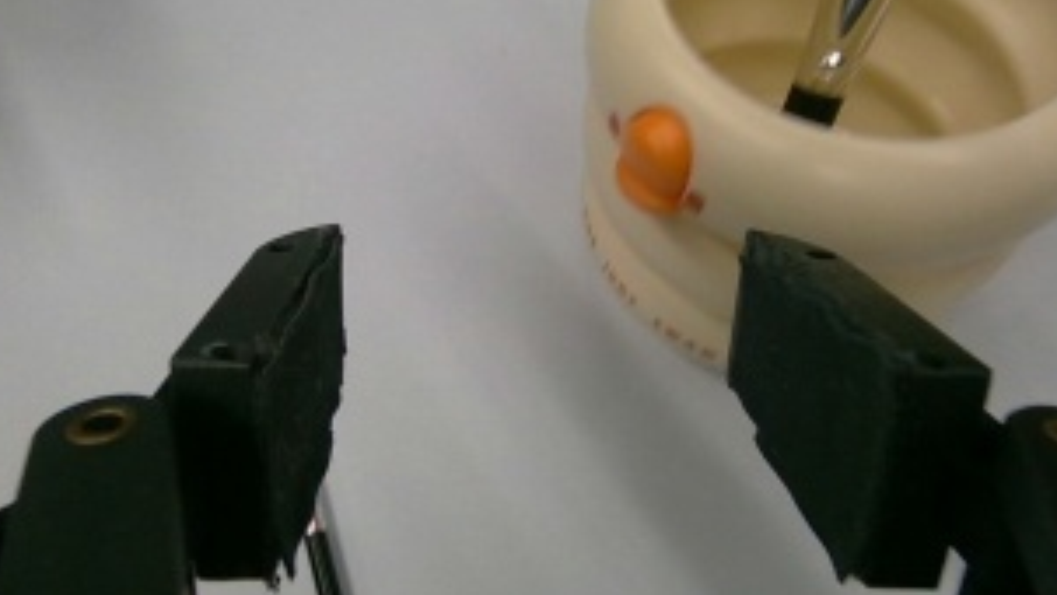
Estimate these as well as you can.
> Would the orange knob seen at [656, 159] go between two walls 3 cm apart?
yes
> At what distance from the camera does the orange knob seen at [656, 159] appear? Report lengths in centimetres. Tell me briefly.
The camera is 14 cm from the orange knob seen at [656, 159].
